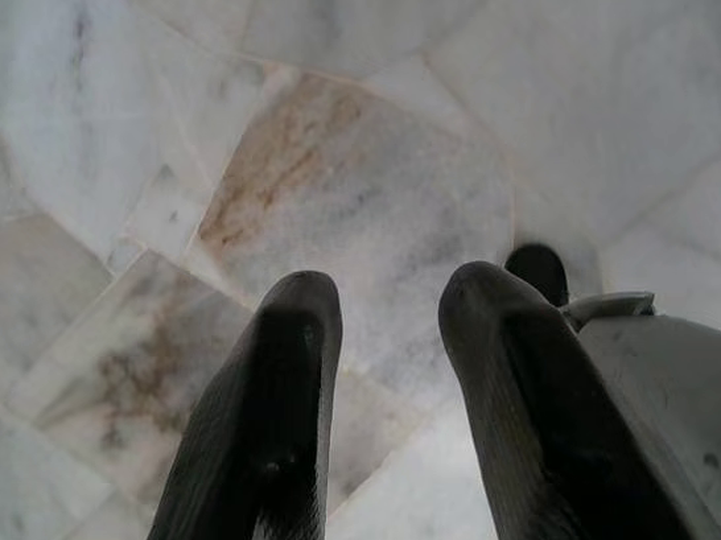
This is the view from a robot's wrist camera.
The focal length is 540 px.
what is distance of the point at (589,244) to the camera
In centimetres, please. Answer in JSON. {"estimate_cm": 64.6}
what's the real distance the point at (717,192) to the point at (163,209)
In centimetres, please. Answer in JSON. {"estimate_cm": 69.8}
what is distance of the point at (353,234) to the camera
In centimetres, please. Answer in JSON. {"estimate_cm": 70.0}
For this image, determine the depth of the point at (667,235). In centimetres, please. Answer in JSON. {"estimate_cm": 63.2}
